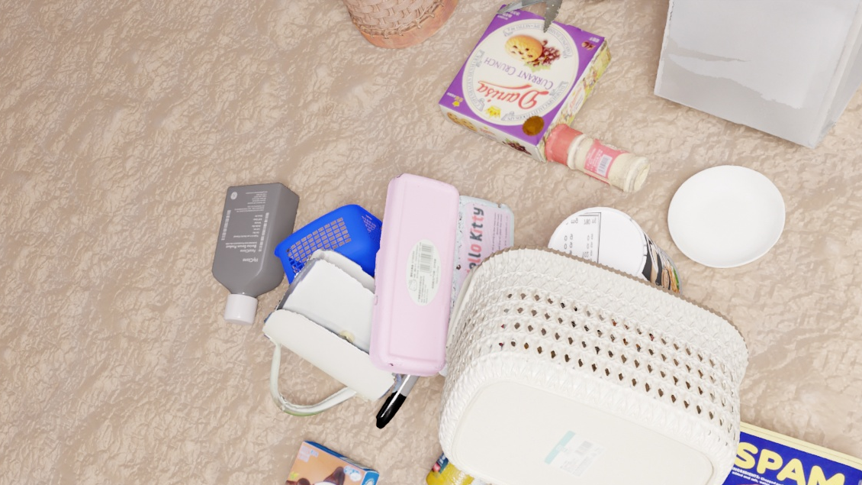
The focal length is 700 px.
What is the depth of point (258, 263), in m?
0.847
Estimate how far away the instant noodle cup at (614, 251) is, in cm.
65.1
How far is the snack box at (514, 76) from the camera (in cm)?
80.0
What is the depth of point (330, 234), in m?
0.763
